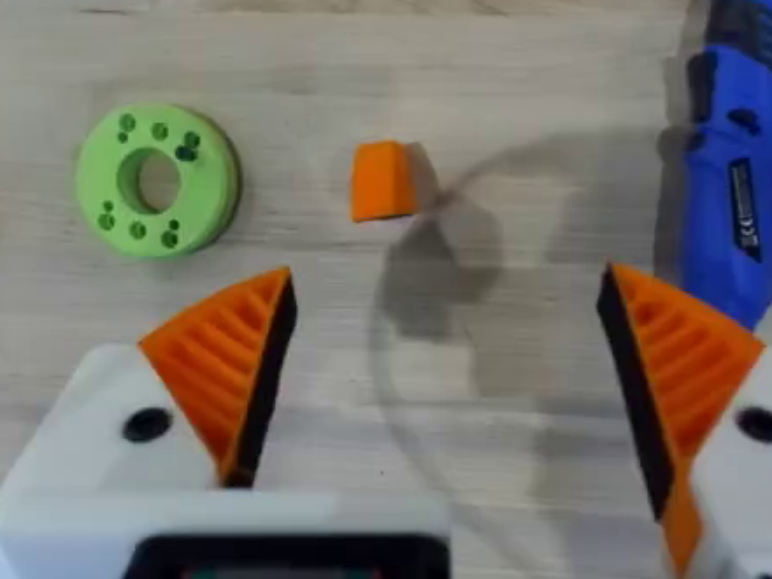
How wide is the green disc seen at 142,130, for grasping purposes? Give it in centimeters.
9.2 cm
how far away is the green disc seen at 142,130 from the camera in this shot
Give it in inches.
14.2 in
